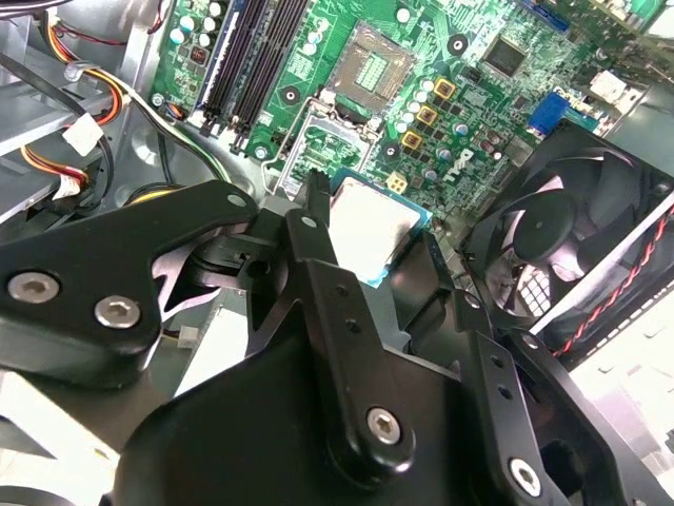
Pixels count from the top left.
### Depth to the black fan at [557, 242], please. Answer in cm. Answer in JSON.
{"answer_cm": 18.8}

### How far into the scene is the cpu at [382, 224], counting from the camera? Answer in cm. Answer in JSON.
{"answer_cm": 15.2}

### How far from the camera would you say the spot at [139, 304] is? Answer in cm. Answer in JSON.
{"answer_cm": 6.9}

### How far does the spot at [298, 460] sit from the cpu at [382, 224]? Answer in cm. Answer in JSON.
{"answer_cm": 10.2}

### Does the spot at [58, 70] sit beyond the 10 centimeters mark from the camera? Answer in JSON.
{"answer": true}

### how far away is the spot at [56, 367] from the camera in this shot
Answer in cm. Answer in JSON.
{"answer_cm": 6.1}

